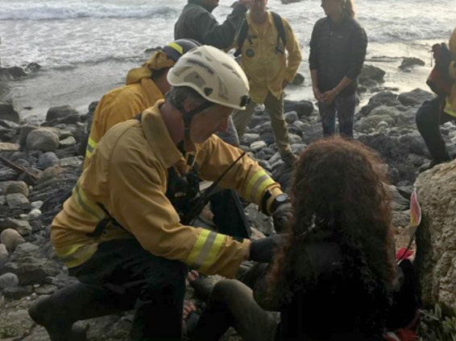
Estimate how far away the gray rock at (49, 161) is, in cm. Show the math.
Opposite edges: (37, 160), (59, 160)
Real size ≈ 28.3 cm
Size in the image = 59 - 37 = 22 px
Focal length ≈ 630 px
Distance = focal length × real size / size in the image = 630 × 28.3 / 22 = 810.4 cm
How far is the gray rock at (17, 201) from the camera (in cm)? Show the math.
Opposite edges: (5, 200), (29, 200)
Real size ≈ 25.0 cm
Size in the image = 29 - 5 = 24 px
Distance = focal length × real size / size in the image = 630 × 25.0 / 24 = 656.2 cm
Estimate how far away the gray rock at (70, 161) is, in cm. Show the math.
Opposite edges: (58, 161), (82, 161)
Real size ≈ 30.0 cm
Size in the image = 82 - 58 = 24 px
Distance = focal length × real size / size in the image = 630 × 30.0 / 24 = 787.5 cm
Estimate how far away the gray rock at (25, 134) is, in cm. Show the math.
Opposite edges: (34, 125), (20, 145)
Real size ≈ 35.4 cm
Size in the image = √((34 - 20)² + (145 - 125)²) = 24 px
Distance = focal length × real size / size in the image = 630 × 35.4 / 24 = 929.2 cm
